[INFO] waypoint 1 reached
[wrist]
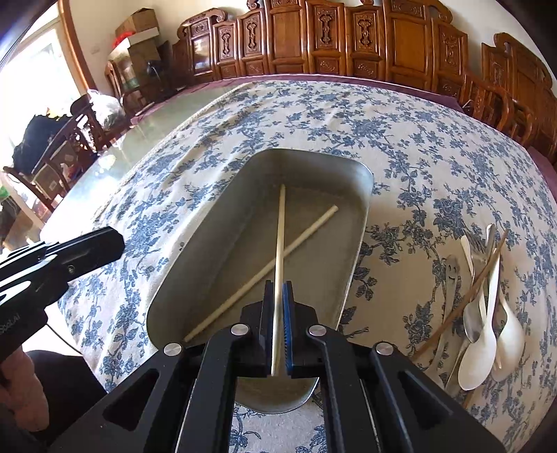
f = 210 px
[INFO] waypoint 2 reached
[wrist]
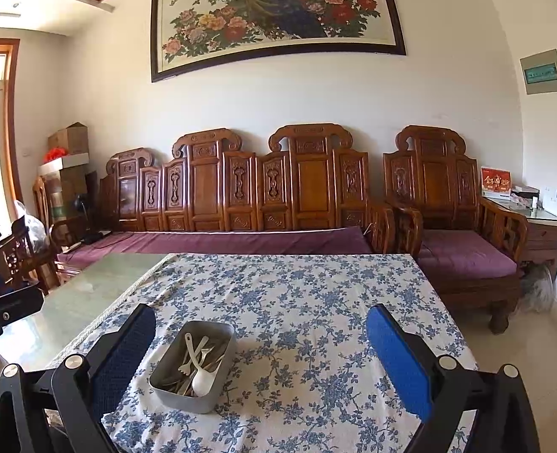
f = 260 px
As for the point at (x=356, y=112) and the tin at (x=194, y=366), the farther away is the point at (x=356, y=112).
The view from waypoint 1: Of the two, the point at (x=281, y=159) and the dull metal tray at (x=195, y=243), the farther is the point at (x=281, y=159).
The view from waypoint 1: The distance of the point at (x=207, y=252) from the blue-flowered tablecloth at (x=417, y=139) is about 37 centimetres.
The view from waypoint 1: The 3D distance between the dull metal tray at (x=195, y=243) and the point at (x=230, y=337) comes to 10 centimetres.
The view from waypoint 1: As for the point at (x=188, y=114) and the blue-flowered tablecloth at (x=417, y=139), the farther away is the point at (x=188, y=114).
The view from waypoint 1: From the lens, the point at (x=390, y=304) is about 16 centimetres away.
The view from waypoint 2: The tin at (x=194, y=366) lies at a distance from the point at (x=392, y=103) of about 171 centimetres.
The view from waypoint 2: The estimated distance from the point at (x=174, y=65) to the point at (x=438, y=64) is 187 centimetres.
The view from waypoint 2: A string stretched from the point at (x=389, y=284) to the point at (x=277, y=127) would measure 124 centimetres.
